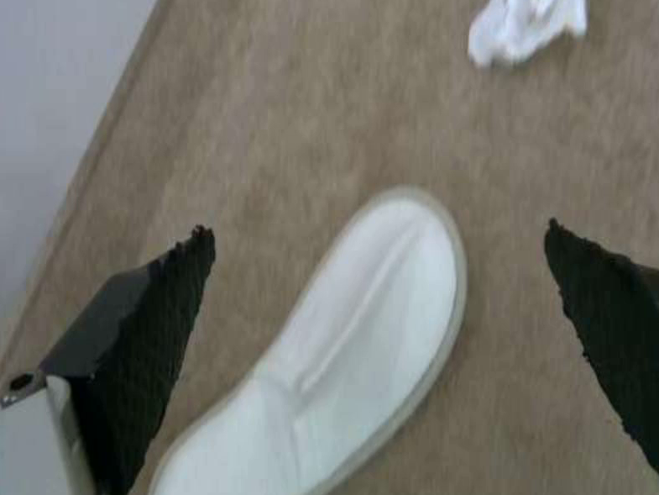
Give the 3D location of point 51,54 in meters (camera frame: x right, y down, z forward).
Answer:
(-0.325, -0.170, 0.492)

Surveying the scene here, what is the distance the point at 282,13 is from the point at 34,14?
0.898ft

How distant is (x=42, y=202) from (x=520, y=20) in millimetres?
552

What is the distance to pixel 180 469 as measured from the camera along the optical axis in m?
0.32

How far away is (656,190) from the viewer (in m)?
0.26

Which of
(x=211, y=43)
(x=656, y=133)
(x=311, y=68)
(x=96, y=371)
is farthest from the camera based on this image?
(x=211, y=43)

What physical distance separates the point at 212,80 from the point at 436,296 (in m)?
0.36

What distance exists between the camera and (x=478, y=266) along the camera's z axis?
0.971 ft

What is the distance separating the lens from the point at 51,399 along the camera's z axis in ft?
0.23

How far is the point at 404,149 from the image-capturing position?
355 millimetres

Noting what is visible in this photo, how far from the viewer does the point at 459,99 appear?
34.5 cm

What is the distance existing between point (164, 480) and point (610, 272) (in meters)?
0.32

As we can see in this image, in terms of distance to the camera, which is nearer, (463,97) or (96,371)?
(96,371)

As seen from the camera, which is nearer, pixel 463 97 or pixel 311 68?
pixel 463 97

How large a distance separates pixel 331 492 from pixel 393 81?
27.2cm

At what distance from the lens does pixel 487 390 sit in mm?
269

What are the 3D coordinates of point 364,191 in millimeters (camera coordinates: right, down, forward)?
(32, -37, 359)

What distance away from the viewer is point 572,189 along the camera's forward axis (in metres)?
0.28

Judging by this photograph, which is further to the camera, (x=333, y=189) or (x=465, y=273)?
(x=333, y=189)

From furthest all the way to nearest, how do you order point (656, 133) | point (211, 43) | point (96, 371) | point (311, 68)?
point (211, 43)
point (311, 68)
point (656, 133)
point (96, 371)

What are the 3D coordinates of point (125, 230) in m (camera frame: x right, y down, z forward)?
(-0.235, -0.015, 0.484)

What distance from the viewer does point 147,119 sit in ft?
1.75

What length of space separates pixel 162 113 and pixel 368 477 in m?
0.42
